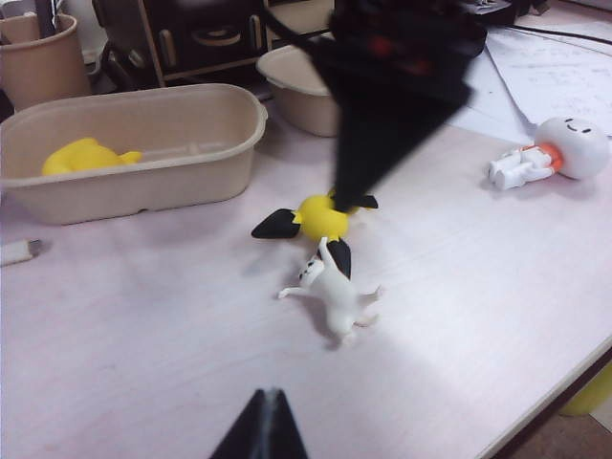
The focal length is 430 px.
What depth would a depth sensor at the camera report for the point at column 461, row 389? I need it in mm. No need to be exact. Leave out the unit. 204
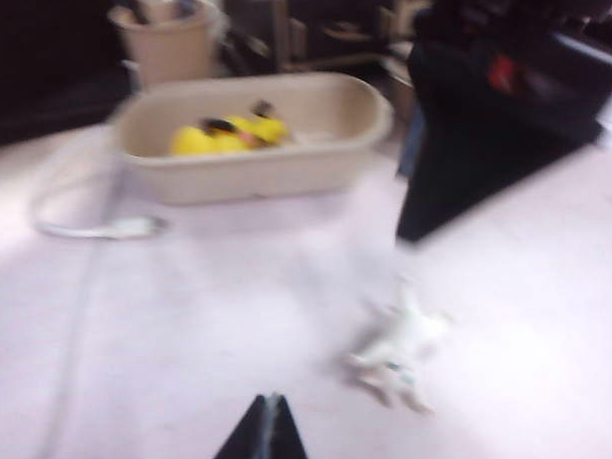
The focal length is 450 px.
What depth would a depth sensor at the camera report for the point at column 504, row 413? I need it in mm. No need to be exact. Leave out the unit. 196
